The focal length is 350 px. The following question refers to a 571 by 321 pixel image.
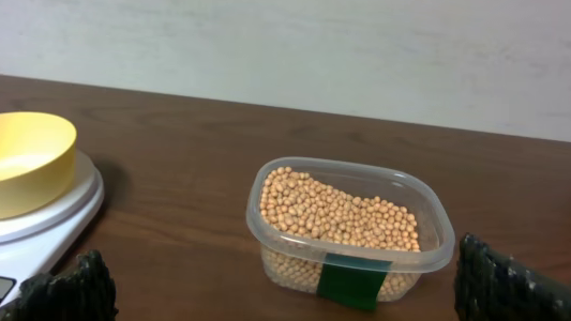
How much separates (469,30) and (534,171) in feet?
0.776

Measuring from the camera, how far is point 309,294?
0.965ft

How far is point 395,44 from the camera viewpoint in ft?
1.851

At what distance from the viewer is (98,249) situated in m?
0.307

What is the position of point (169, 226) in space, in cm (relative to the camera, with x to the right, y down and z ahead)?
(-11.5, 6.6, 34.3)

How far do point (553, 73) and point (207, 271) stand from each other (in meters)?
0.625

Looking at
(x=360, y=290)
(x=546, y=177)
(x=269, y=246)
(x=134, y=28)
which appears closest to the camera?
(x=269, y=246)

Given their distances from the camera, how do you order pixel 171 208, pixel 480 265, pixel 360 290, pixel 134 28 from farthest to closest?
pixel 134 28, pixel 171 208, pixel 360 290, pixel 480 265

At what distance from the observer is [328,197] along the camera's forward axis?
31.6cm

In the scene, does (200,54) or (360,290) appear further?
(200,54)

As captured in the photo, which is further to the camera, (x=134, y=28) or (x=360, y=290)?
(x=134, y=28)

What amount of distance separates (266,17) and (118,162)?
0.315m

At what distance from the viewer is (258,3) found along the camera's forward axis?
539 mm

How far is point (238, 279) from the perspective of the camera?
0.299 metres

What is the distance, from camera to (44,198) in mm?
282

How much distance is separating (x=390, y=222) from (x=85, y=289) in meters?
0.272

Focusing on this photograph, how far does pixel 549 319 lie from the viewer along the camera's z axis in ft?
0.213

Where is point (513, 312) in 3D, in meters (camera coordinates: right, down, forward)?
(0.045, 0.030, 0.069)

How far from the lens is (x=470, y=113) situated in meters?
0.620

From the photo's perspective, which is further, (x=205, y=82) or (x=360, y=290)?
(x=205, y=82)

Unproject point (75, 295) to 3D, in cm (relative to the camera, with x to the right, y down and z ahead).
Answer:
(-5.0, 3.2, 8.1)

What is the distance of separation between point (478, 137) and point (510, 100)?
8.2cm

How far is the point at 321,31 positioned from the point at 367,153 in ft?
0.692
